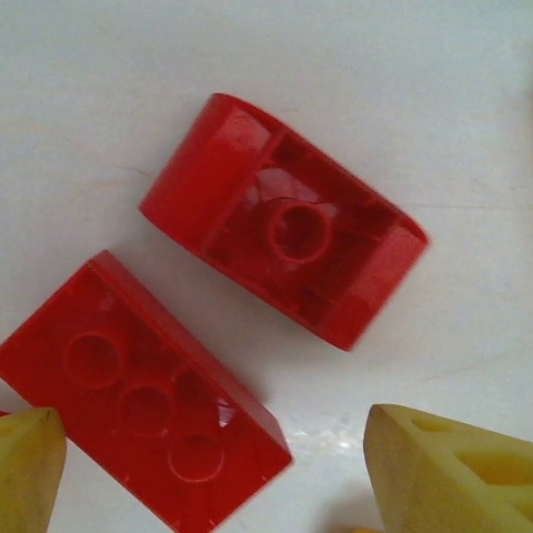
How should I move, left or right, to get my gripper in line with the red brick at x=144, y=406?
left

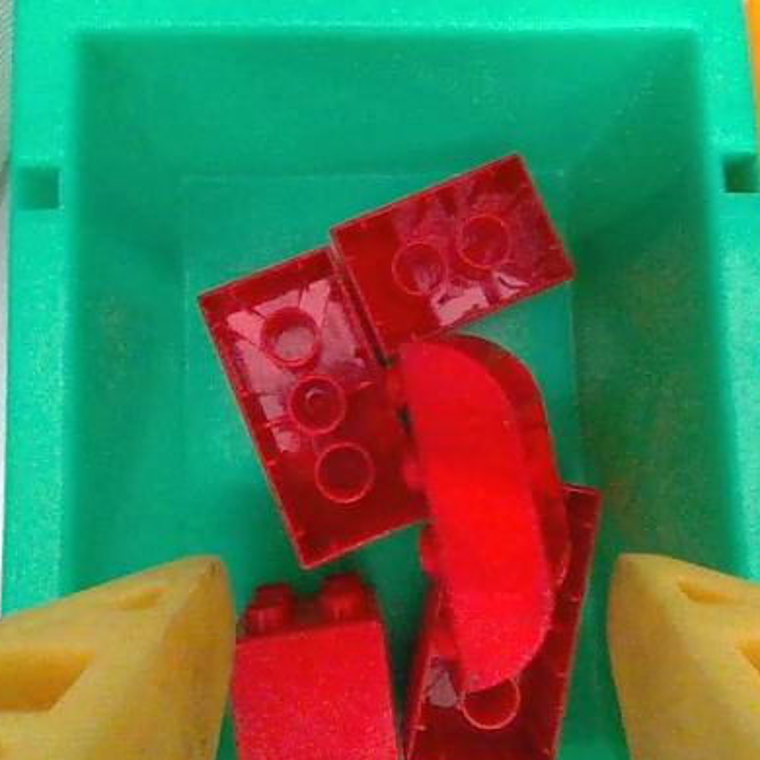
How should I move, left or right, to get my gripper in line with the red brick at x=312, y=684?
left

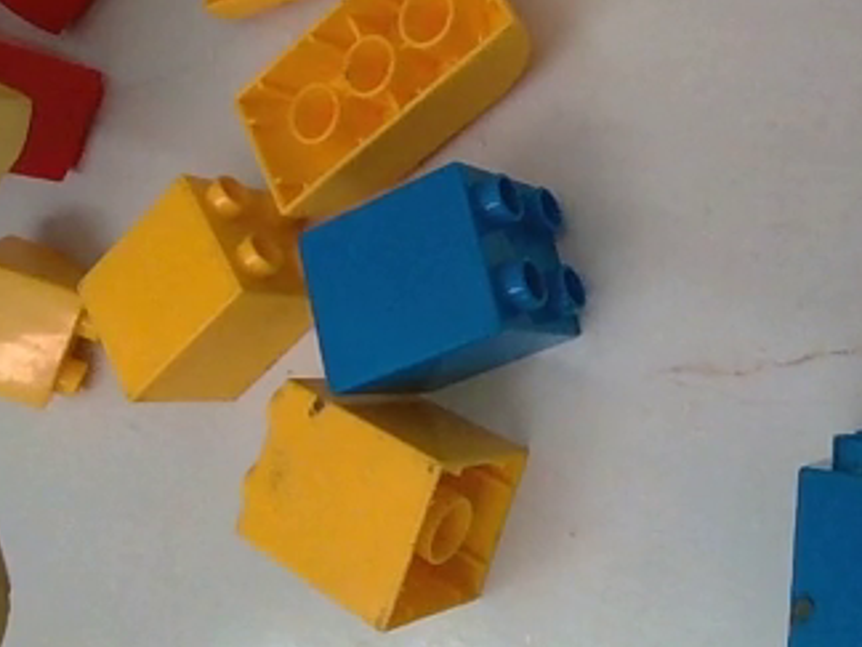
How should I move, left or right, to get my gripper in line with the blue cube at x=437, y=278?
left

